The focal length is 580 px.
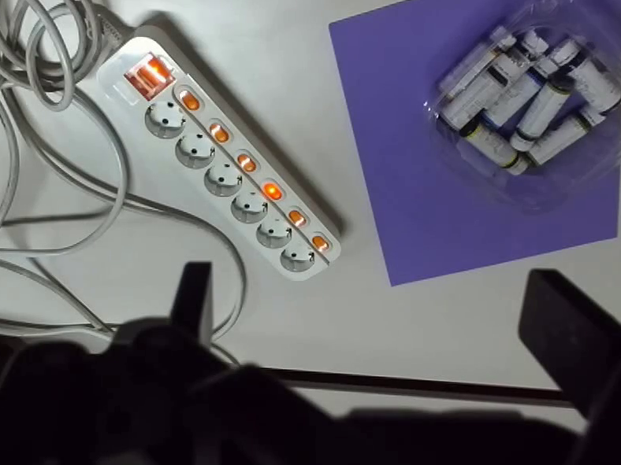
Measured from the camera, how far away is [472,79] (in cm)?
53.9

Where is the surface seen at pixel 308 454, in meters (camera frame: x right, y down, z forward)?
(0.000, 0.030, 0.079)

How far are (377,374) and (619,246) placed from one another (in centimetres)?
34.1

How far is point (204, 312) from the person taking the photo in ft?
0.43

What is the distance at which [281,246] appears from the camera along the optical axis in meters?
0.64

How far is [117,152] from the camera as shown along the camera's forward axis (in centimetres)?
58.7

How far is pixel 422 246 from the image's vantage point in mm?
688

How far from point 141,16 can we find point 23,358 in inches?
18.94

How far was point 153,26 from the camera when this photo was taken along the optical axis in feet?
1.67

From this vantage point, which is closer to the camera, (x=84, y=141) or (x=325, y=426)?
(x=325, y=426)

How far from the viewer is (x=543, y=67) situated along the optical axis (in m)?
0.54

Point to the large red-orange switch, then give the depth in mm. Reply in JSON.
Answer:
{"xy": [150, 75], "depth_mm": 512}

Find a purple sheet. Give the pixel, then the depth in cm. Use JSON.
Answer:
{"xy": [386, 193], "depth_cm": 64.3}

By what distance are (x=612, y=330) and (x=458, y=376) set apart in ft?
2.38

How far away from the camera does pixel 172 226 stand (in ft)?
2.14

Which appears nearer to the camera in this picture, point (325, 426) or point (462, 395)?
point (325, 426)

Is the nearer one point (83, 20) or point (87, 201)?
point (83, 20)

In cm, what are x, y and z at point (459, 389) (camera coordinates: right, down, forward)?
(20.8, 22.2, 84.0)

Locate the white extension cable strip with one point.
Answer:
(237, 145)

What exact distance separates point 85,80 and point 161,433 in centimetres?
50.9
